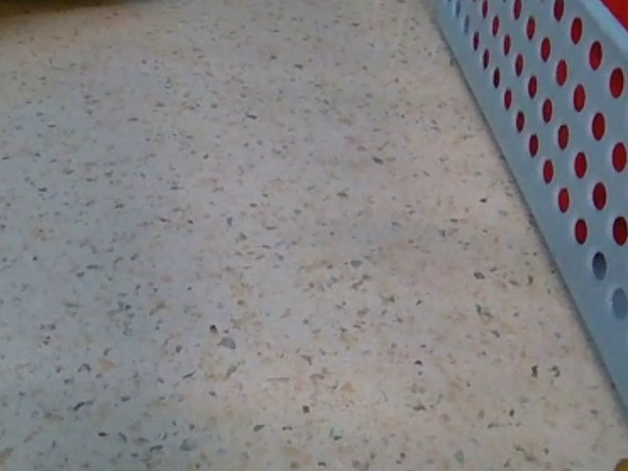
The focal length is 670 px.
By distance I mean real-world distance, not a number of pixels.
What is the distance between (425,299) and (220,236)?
74 millimetres

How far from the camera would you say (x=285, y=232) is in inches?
9.43

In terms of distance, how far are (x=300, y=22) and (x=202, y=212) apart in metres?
0.150

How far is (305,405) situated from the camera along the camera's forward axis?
191 millimetres

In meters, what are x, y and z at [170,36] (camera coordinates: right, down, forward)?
(-0.072, -0.099, 0.327)

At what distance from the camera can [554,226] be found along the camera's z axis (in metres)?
0.235

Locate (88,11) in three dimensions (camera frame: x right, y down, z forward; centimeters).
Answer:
(-11.7, -11.6, 33.7)

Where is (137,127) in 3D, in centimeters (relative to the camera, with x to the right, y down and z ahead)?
(-7.4, -4.5, 27.4)

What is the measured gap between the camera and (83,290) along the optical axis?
0.212 m

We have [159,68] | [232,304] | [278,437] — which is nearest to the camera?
[278,437]

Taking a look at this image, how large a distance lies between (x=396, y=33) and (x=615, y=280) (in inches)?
7.66

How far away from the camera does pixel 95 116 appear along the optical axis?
0.907 ft

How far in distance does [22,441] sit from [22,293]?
0.173 feet

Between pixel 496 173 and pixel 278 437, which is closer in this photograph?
pixel 278 437

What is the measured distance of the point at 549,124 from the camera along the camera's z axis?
0.771 ft

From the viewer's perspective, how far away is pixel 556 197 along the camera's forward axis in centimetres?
23.4

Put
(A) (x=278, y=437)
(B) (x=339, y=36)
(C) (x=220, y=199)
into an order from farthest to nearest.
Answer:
(B) (x=339, y=36), (C) (x=220, y=199), (A) (x=278, y=437)

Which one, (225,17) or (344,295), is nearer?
(344,295)

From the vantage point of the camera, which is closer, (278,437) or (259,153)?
(278,437)

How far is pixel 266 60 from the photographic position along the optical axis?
1.047ft

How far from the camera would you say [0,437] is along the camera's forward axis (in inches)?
6.84

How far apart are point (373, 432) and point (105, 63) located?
0.213 metres

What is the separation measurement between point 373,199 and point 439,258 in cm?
3.6
